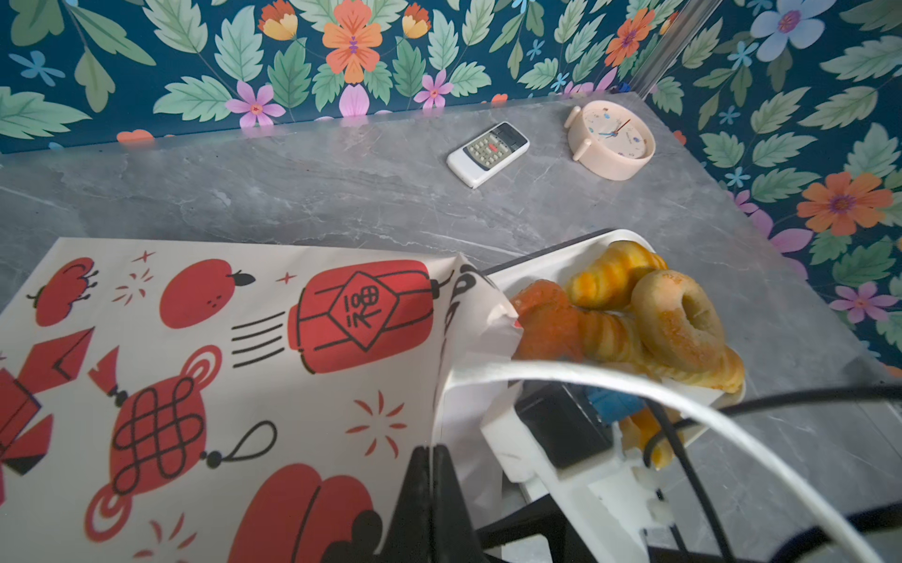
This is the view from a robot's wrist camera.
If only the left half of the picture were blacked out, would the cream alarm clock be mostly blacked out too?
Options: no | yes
no

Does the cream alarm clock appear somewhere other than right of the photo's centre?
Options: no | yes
no

